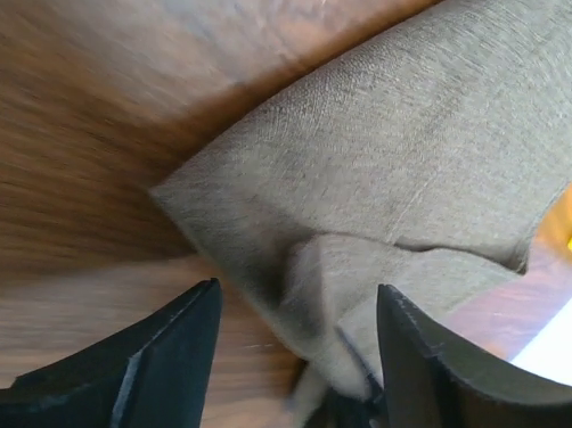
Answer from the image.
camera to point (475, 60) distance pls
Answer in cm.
17.0 cm
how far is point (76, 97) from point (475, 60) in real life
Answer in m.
0.143 m
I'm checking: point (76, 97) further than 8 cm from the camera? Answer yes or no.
yes
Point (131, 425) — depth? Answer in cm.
7.8 cm
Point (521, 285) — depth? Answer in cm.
45.7 cm
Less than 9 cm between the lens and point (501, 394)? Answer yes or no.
yes
